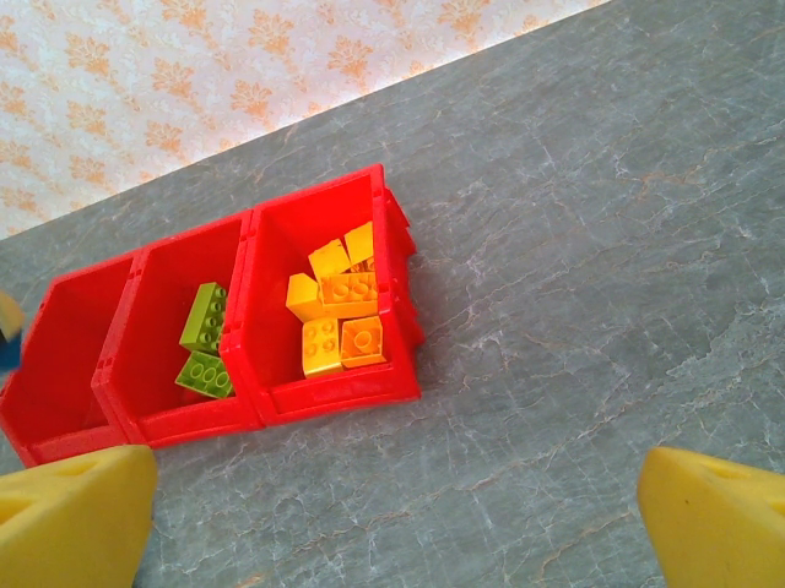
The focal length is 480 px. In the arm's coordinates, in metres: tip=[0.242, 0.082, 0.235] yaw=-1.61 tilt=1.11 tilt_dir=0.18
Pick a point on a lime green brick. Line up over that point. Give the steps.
Lime green brick: pixel (202, 330)
Going straight down, the gripper lands at: (559, 568)
Offset right in the picture: about -0.262 m
Offset up in the picture: about 0.187 m
Picture right, in the arm's axes = (cos(yaw), sin(yaw)) = (cos(-1.61), sin(-1.61)) = (-0.039, -0.999)
Picture up, in the arm's axes = (-sin(yaw), cos(yaw)) = (0.999, -0.039)
Move = offset right * picture right + offset up * picture up = -0.262 * (-0.039, -0.999) + 0.187 * (0.999, -0.039) = (0.197, 0.254) m
New position = tip + move = (0.242, 0.082) + (0.197, 0.254) = (0.439, 0.336) m
Distance to move = sqrt(0.197^2 + 0.254^2) = 0.321 m
Already lined up (within 0.02 m)? 0.321 >= 0.02, so no
